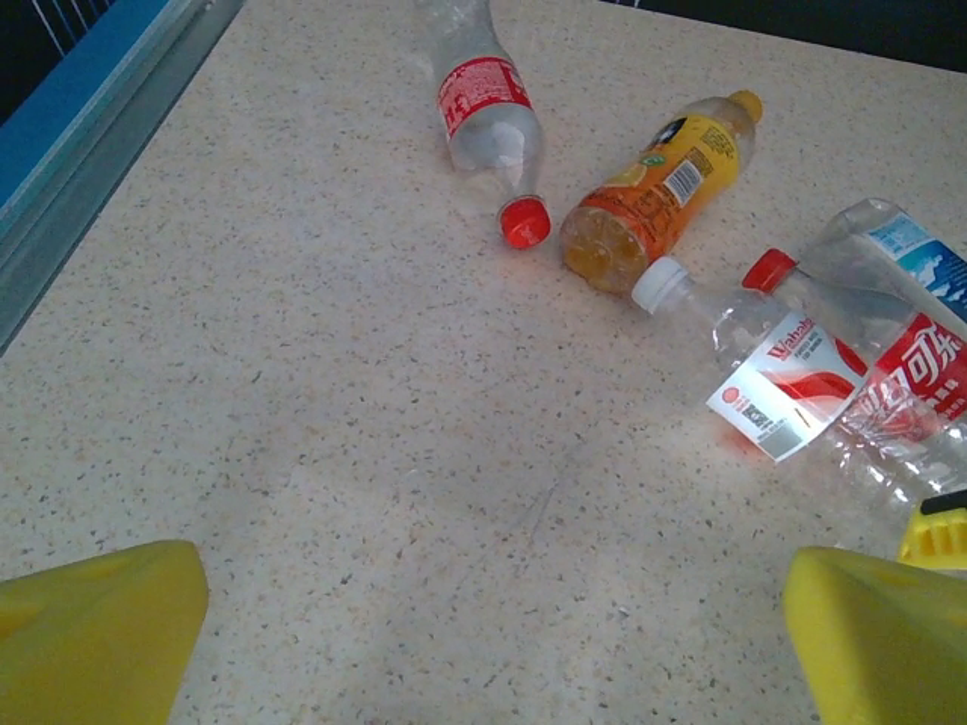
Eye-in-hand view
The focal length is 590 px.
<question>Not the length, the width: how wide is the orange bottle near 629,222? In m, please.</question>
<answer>Best guess: 0.048 m.</answer>
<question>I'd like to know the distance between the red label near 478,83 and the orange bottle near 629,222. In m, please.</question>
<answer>approx 0.146 m</answer>
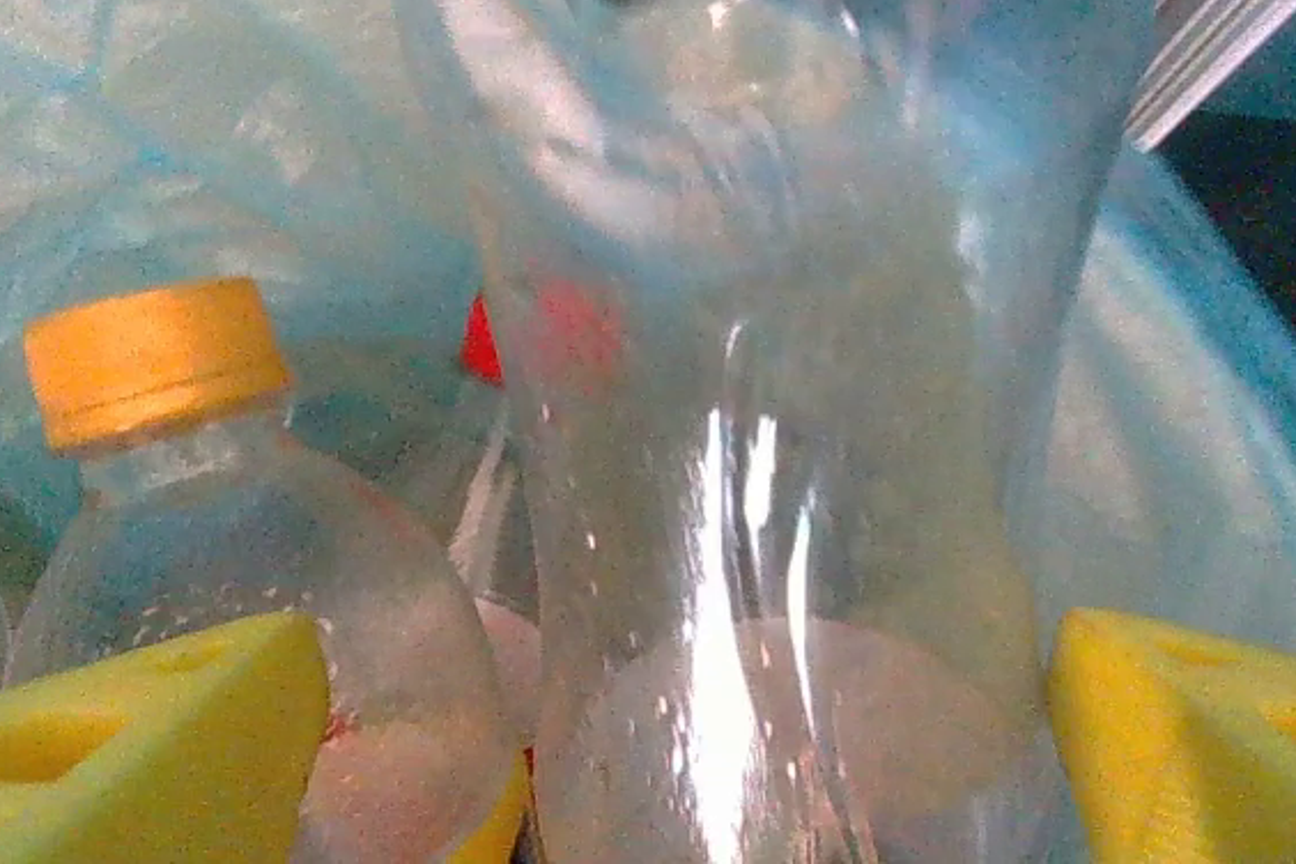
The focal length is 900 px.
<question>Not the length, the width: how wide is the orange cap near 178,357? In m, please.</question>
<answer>Best guess: 0.018 m.</answer>
